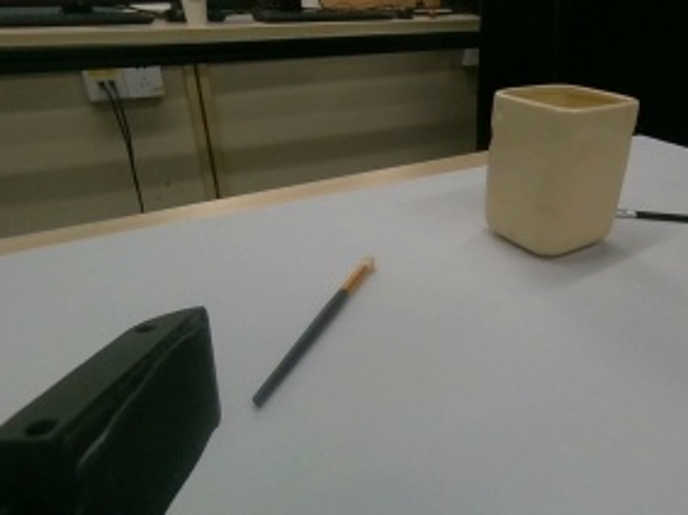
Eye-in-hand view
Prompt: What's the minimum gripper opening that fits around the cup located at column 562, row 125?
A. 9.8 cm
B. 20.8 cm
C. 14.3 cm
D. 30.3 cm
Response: A. 9.8 cm

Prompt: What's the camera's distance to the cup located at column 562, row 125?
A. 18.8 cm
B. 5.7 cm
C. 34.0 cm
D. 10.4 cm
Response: C. 34.0 cm

